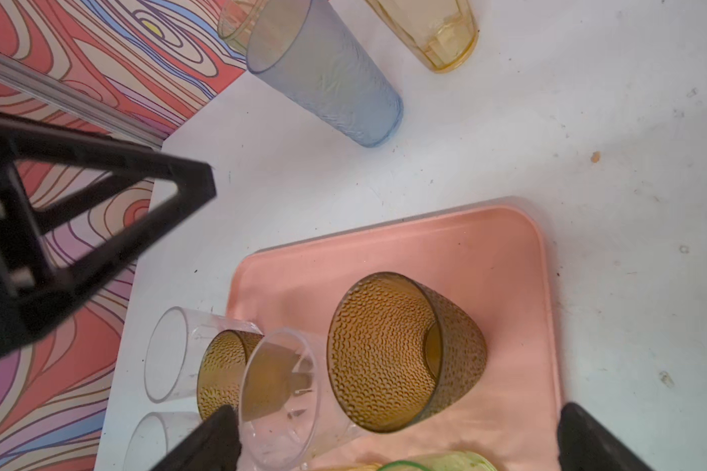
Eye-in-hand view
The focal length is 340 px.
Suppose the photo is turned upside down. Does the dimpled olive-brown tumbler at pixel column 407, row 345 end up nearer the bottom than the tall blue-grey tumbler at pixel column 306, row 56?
No.
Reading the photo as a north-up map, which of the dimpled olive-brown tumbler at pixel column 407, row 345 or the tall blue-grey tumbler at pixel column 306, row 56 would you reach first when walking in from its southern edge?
The dimpled olive-brown tumbler.
